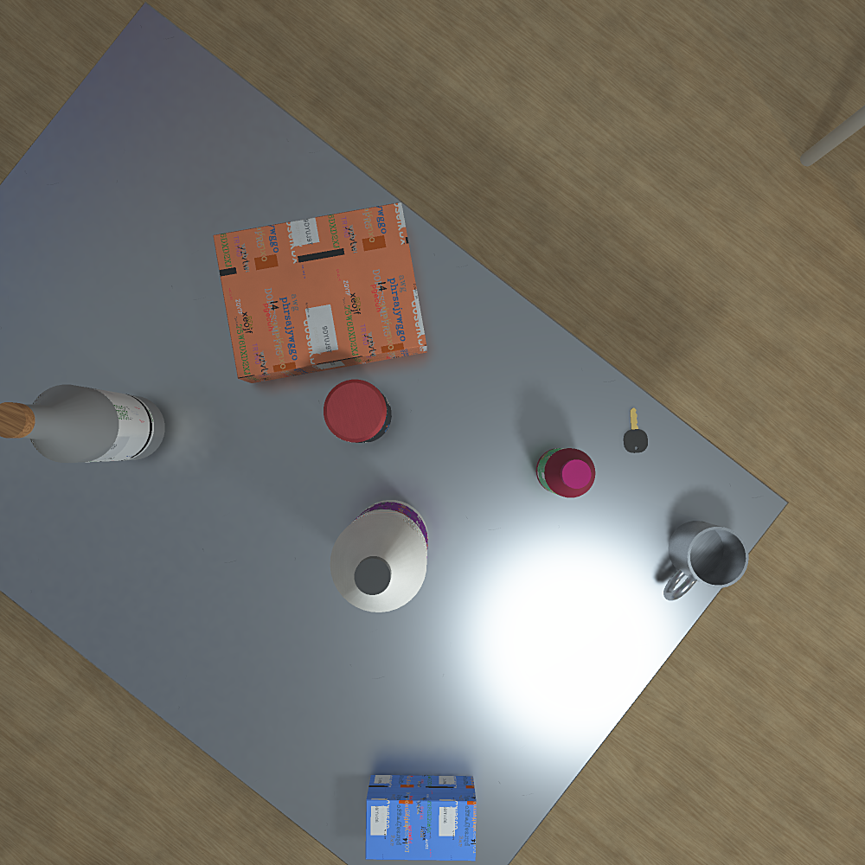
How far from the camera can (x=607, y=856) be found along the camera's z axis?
170.9cm

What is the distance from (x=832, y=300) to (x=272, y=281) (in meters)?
1.246

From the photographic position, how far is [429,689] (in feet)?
3.340

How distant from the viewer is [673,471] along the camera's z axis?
3.354ft

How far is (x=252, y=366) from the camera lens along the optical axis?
0.951 m

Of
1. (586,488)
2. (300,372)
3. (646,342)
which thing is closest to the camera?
(586,488)

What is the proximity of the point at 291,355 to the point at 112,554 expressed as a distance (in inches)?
12.81

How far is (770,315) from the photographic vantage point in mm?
1727

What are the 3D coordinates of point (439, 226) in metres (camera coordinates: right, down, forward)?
(0.015, -0.411, 1.730)

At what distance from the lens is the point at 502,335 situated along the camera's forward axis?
3.362ft

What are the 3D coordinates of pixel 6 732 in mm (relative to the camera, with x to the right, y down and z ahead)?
(-841, 592, 1713)

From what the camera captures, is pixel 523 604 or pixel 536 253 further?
pixel 536 253

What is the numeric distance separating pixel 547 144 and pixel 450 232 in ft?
0.860

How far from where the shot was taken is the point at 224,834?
5.610 feet

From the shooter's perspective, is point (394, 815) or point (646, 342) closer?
point (394, 815)

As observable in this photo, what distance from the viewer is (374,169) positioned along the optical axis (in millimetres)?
1732

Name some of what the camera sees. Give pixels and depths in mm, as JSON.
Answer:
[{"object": "mug", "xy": [708, 557], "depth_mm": 1016}, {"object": "box", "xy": [320, 293], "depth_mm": 952}]

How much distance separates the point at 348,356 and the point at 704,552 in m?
0.472
